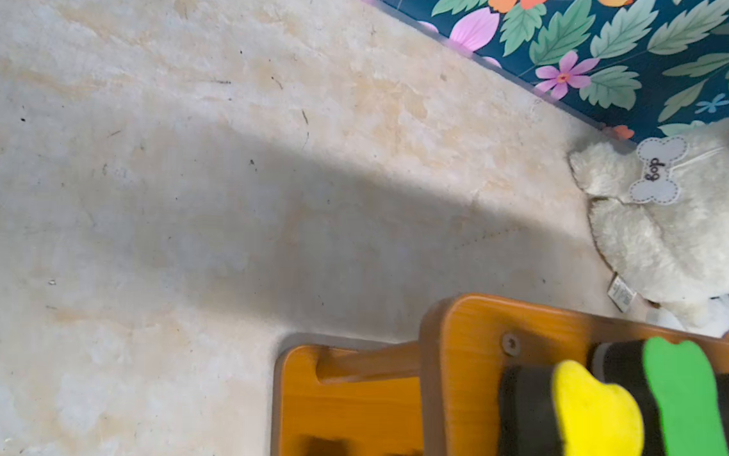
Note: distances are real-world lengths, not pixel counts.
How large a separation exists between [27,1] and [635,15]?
515mm

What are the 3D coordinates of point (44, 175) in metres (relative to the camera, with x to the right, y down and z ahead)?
(-0.180, -0.028, 0.216)

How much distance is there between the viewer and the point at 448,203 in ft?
1.27

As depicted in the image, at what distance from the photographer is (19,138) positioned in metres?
0.21

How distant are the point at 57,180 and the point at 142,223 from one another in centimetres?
5.1

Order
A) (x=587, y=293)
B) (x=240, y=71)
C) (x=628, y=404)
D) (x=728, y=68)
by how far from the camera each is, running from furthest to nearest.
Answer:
(x=728, y=68)
(x=587, y=293)
(x=240, y=71)
(x=628, y=404)

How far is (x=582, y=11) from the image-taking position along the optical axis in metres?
0.47

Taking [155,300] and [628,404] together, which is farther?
[155,300]

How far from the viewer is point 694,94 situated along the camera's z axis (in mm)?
565

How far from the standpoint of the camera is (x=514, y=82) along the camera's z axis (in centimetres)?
53.1

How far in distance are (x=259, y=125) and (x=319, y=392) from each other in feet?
0.59

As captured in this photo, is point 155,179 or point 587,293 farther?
point 587,293

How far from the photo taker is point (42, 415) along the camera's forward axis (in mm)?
179

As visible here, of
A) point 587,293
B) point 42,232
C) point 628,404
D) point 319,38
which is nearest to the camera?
point 628,404

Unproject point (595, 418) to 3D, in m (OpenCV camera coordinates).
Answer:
(0.067, 0.054, 0.138)

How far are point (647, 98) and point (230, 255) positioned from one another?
20.59 inches

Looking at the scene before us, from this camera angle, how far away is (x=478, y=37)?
1.625 feet

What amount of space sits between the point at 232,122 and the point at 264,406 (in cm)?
18.1

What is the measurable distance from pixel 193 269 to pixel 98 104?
11.3 centimetres

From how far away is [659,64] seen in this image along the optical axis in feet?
1.73

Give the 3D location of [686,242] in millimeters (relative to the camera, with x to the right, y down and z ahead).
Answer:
(272, 15, 432)

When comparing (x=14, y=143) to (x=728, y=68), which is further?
(x=728, y=68)

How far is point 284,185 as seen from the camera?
30.2 centimetres
